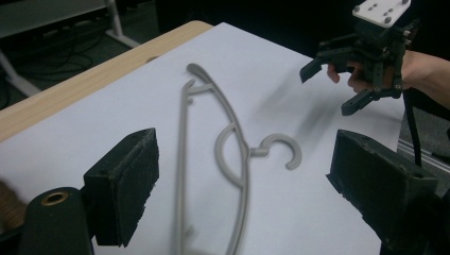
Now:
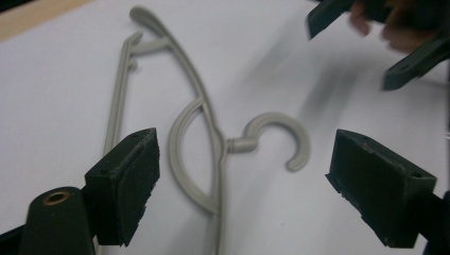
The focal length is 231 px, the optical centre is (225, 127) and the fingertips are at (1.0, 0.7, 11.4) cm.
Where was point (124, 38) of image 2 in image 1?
[184, 83]
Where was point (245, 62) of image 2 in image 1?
[261, 99]
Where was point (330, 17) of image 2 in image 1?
[314, 71]
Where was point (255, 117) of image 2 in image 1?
[267, 136]
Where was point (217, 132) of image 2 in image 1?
[244, 143]
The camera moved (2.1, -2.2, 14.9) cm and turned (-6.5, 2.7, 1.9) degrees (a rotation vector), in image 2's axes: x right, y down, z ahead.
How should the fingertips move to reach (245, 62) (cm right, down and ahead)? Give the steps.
Same point in image 1: (261, 99)
Lens distortion: small
With the camera's turn undone = (261, 99) rotated by (6.5, -2.7, -1.9) degrees = (249, 71)
Parallax in y = 71 − 62 = 9 px, too small to triangulate
Depth by eye ≈ 30.1 cm
Right of the camera ≈ 2.7 cm
Down from the camera ≈ -8.6 cm
Offset = (right, down, depth) − fingertips = (2.7, -8.6, 30.1) − (1.0, 0.7, 11.4) = (1.7, -9.3, 18.7) cm
If I closed now, would that point be between the fingertips? no
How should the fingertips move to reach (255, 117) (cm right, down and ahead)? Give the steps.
Same point in image 1: (267, 136)
Lens distortion: small
With the camera's turn undone = (267, 136) rotated by (6.5, -2.7, -1.9) degrees = (256, 109)
Parallax in y = 109 − 117 = -8 px, too small to triangulate
Depth by eye ≈ 24.7 cm
Right of the camera = (x − centre x) × depth ÷ focal length = (255 − 225) × 24.7 ÷ 231 = 3.2 cm
Down from the camera = (y − centre y) × depth ÷ focal length = (117 − 127) × 24.7 ÷ 231 = -1.1 cm
Offset = (right, down, depth) − fingertips = (3.2, -1.1, 24.7) − (1.0, 0.7, 11.4) = (2.2, -1.8, 13.3) cm
If I closed now, would that point be between the fingertips? no
